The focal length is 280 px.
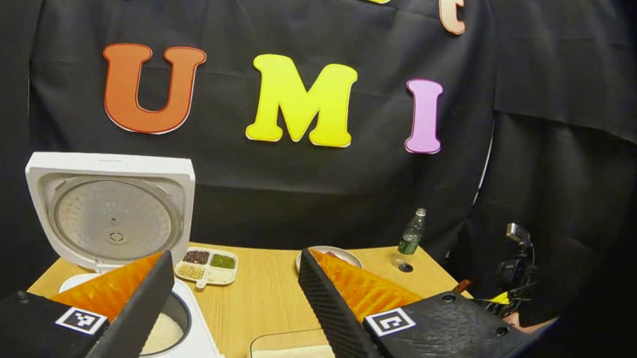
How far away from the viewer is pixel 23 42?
0.321 meters

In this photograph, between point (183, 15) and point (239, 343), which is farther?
point (183, 15)

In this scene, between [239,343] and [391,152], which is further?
[391,152]

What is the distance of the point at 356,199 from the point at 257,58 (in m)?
0.669

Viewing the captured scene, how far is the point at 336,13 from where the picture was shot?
2.589ft

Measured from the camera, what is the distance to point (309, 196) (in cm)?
96.4

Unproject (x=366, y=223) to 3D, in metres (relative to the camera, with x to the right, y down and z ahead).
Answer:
(0.203, 0.212, 1.112)

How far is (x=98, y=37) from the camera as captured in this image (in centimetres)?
53.2

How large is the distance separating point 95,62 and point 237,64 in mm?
479

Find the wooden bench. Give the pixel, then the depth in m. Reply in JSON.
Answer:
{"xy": [266, 304], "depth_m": 0.538}

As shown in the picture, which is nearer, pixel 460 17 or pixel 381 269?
pixel 381 269

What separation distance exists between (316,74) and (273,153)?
336 millimetres

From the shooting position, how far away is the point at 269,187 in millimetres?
908

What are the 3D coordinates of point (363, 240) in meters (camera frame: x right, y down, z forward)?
(0.198, 0.296, 1.136)

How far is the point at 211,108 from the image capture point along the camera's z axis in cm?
76.9

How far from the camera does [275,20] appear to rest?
738 mm

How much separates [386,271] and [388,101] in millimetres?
657

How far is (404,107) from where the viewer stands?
0.974 metres
